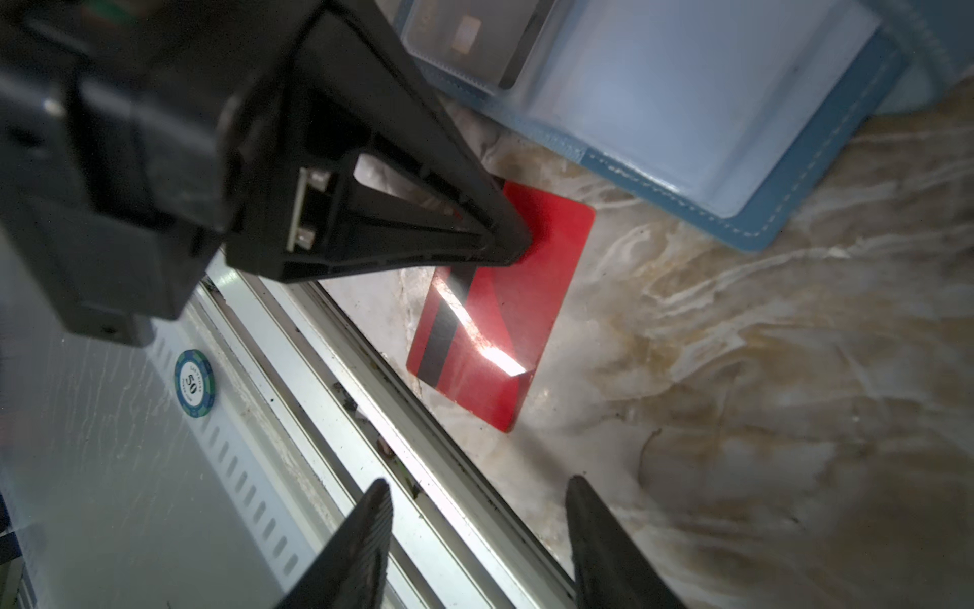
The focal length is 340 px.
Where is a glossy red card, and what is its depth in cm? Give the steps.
Location: (488, 315)
Endpoints: (434, 275), (554, 322)
Size in pixels = sqrt((554 - 434)**2 + (322 - 275)**2) = 129 px
Real size ~ 5.3 cm
Depth = focal length * real size / size in pixels = 340 * 5.3 / 129 = 14.0 cm
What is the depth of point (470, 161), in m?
0.087
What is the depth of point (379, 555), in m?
0.084
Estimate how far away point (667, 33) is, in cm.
10.4
